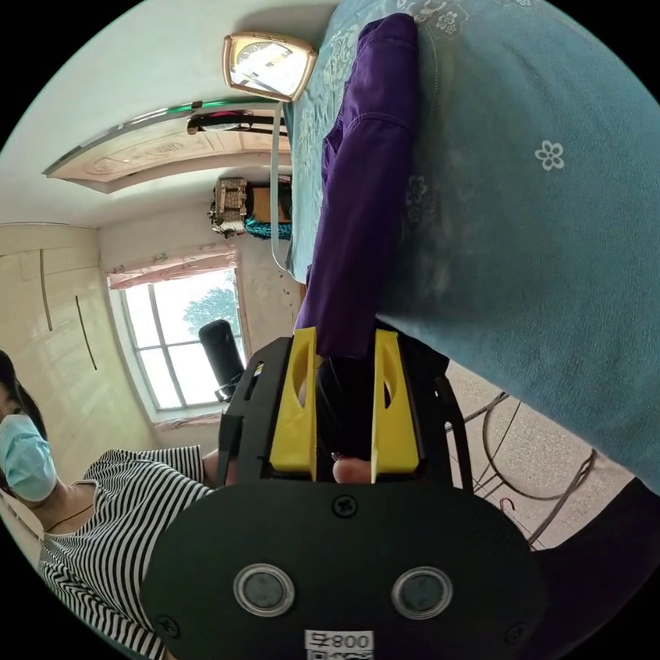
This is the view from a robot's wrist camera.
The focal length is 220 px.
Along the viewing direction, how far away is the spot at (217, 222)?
About 221 cm.

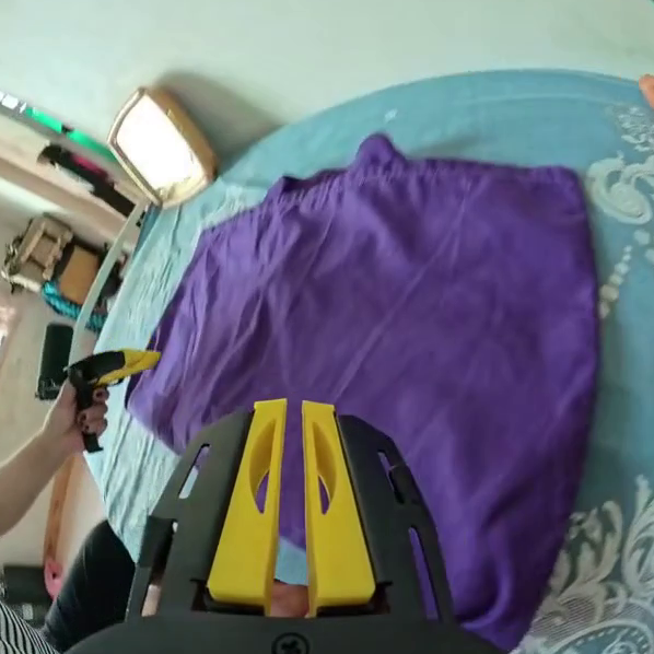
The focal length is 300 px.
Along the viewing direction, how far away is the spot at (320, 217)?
About 45 cm.

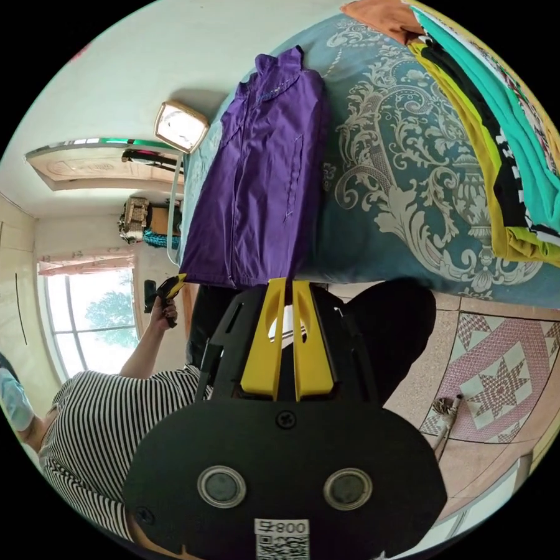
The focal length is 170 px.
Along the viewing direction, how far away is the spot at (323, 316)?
About 9 cm.

